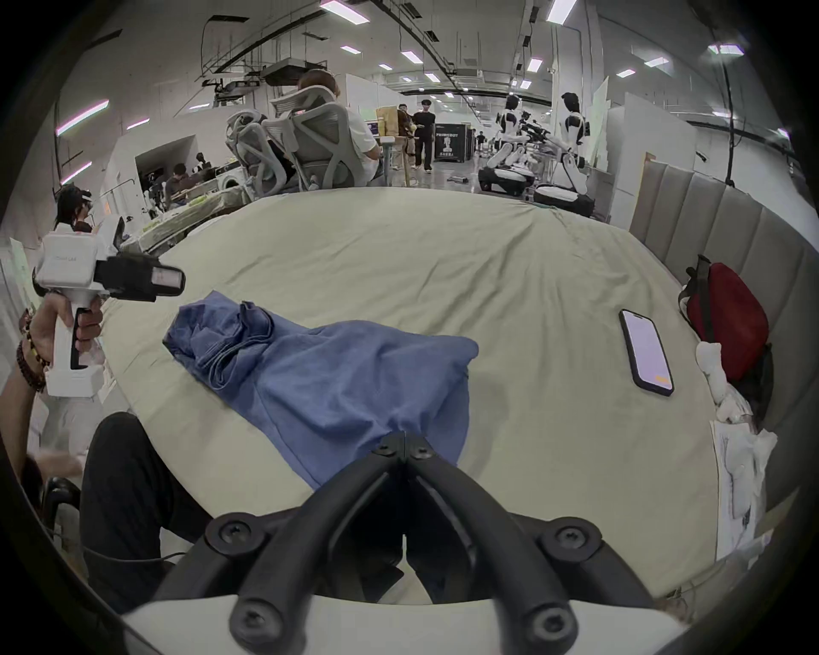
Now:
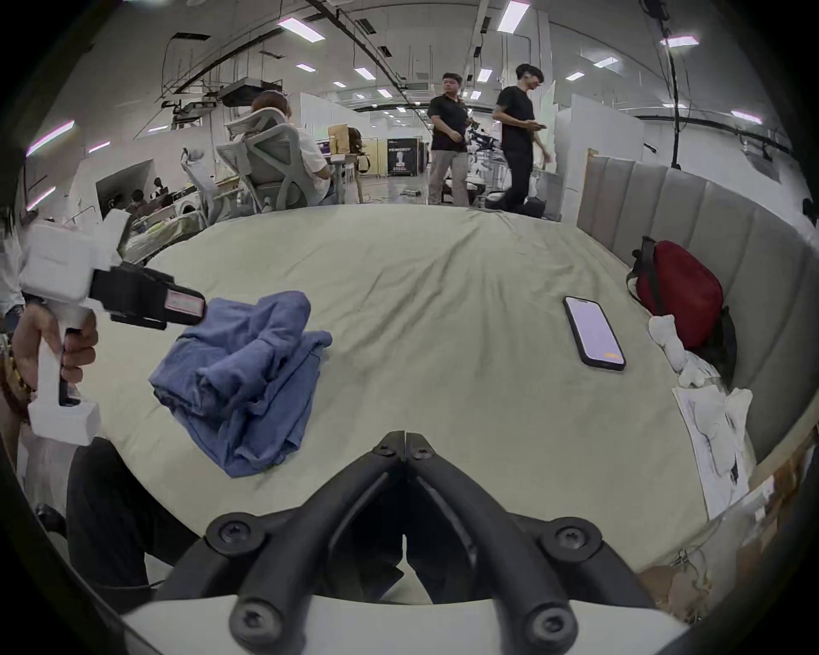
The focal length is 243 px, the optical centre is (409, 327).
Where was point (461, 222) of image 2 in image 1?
[515, 216]
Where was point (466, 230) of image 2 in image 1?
[521, 225]
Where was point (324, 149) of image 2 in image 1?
[373, 129]
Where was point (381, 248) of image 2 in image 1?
[435, 236]
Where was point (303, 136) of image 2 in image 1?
[352, 116]
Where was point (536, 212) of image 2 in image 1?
[586, 210]
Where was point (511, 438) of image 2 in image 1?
[562, 458]
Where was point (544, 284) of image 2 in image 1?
[601, 293]
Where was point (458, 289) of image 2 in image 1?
[517, 290]
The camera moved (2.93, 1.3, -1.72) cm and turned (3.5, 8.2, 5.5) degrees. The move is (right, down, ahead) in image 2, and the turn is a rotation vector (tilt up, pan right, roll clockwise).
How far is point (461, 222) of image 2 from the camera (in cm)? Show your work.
In image 1: (515, 216)
Lens distortion: too large to triangulate
Depth by eye ≈ 74.0 cm
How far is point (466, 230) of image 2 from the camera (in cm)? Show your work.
In image 1: (521, 225)
Lens distortion: too large to triangulate
Depth by eye ≈ 66.6 cm
